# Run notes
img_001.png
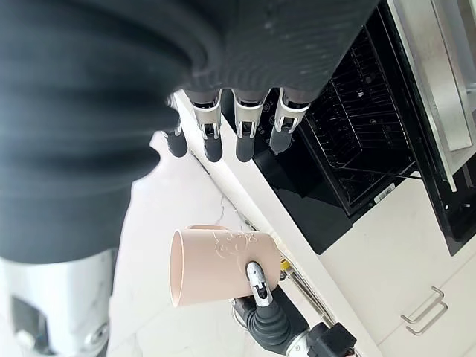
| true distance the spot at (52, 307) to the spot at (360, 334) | 29 in |
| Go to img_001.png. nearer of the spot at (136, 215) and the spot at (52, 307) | the spot at (52, 307) |
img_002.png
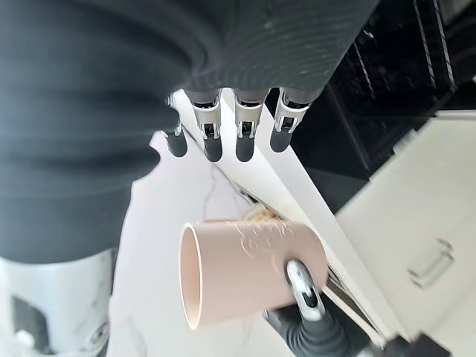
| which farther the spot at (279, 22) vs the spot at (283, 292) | the spot at (283, 292) |
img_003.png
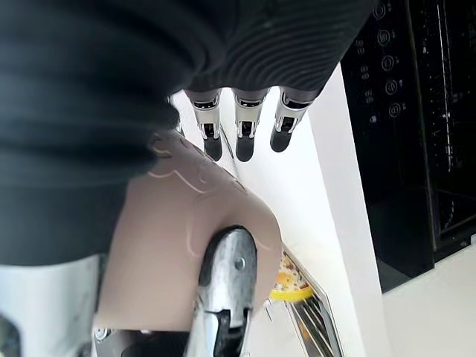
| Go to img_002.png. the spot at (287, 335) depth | 9 in |
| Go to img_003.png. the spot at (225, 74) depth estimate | 3 in |
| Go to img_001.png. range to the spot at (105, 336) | 3 in |
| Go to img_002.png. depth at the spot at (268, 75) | 3 in |
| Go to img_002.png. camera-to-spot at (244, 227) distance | 9 in |
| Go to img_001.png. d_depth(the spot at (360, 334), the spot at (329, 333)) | 12 in |
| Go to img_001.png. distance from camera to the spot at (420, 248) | 24 in |
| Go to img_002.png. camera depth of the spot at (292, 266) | 8 in |
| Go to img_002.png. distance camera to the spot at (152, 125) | 2 in |
